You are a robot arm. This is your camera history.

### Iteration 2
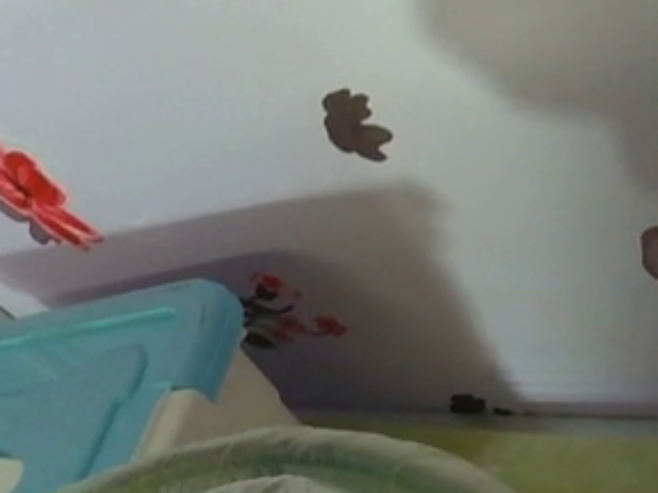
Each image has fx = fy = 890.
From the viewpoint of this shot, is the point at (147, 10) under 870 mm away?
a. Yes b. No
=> a. Yes
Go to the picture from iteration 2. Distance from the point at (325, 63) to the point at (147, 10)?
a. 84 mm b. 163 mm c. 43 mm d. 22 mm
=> a. 84 mm
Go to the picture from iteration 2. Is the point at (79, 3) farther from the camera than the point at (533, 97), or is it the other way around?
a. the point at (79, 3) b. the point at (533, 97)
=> a. the point at (79, 3)

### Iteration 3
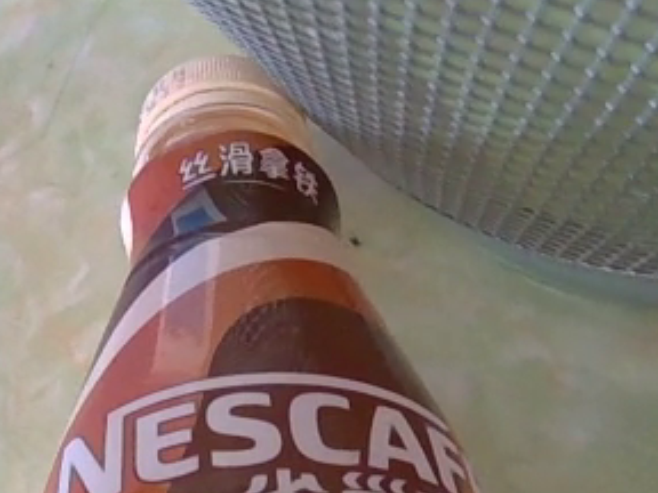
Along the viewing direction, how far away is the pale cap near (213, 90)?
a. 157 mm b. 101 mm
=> a. 157 mm
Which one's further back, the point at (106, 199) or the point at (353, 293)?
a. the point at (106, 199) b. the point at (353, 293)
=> a. the point at (106, 199)
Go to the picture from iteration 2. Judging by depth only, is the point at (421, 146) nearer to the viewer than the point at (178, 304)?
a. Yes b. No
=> a. Yes
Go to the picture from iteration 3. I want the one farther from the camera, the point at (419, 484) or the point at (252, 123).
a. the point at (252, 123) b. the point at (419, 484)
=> a. the point at (252, 123)
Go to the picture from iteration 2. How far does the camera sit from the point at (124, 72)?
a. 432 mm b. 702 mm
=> a. 432 mm
